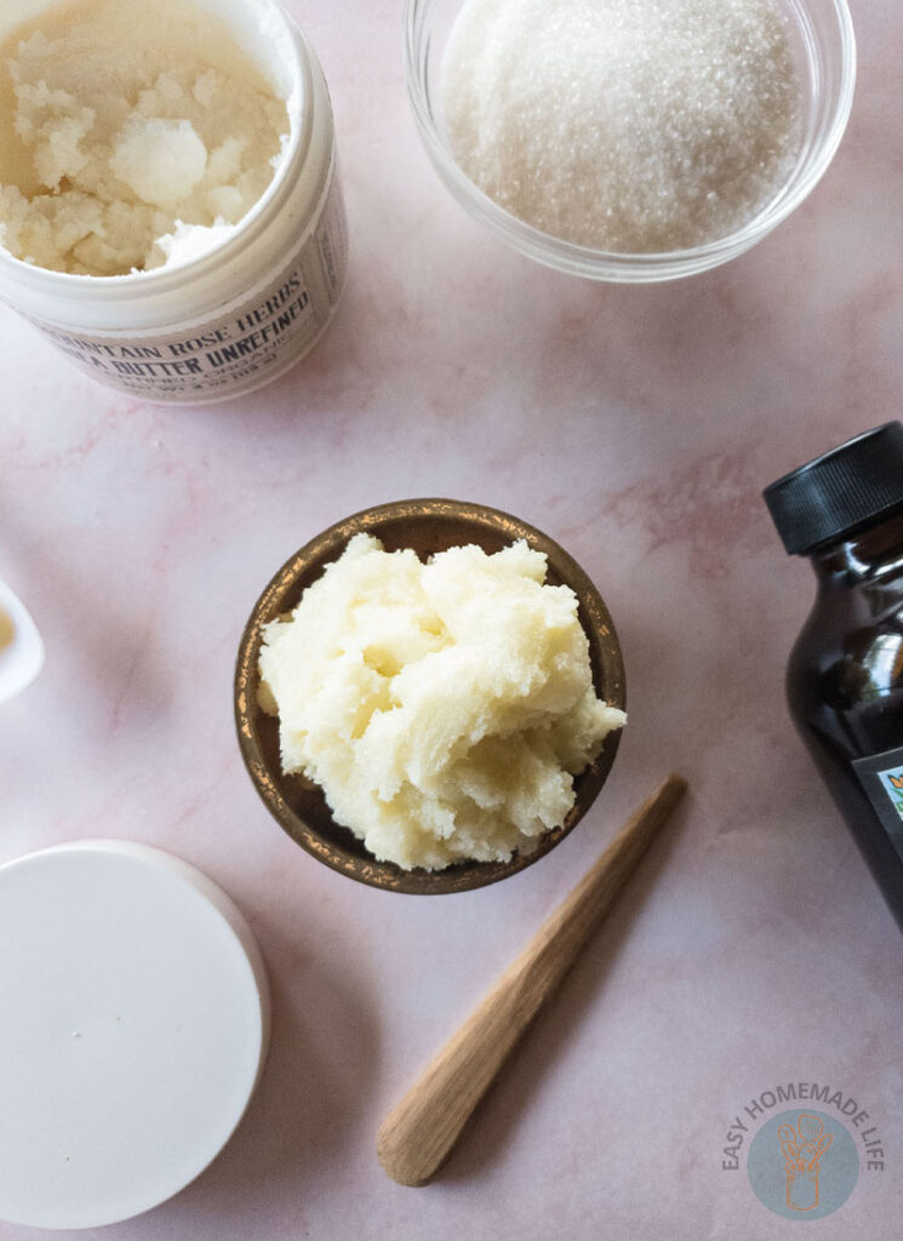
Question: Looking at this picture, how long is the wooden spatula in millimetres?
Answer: Roughly 100 mm.

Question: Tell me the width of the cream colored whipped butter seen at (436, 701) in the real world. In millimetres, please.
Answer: Roughly 56 mm.

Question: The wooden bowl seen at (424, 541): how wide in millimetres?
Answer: Roughly 71 mm.

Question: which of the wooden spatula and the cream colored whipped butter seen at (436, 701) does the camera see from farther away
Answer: The wooden spatula.

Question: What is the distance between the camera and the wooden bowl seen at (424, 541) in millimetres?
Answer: Roughly 250 mm.

